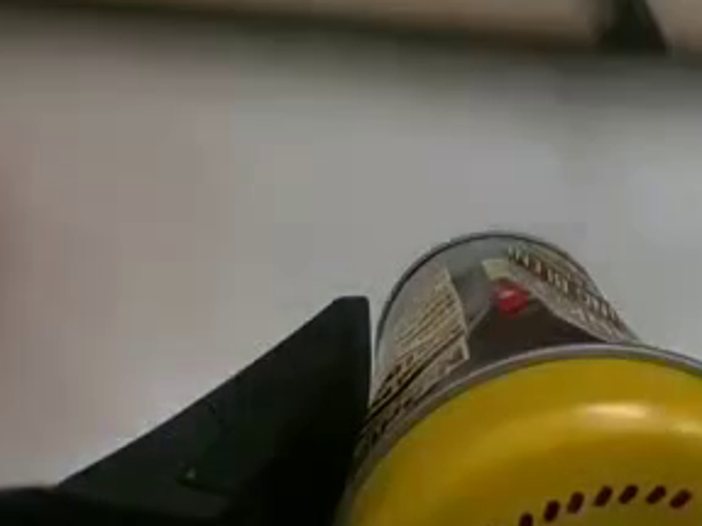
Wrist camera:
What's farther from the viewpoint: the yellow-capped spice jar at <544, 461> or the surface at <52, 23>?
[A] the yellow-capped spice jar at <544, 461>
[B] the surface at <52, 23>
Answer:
B
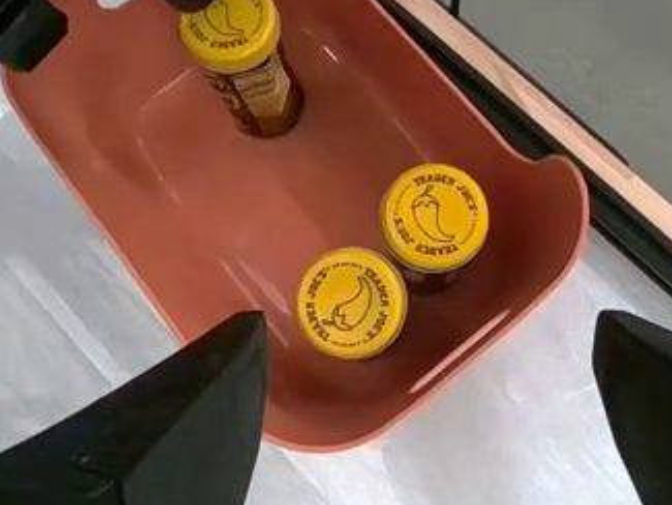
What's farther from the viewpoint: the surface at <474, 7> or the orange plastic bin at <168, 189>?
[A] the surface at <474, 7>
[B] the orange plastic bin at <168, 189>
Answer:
A
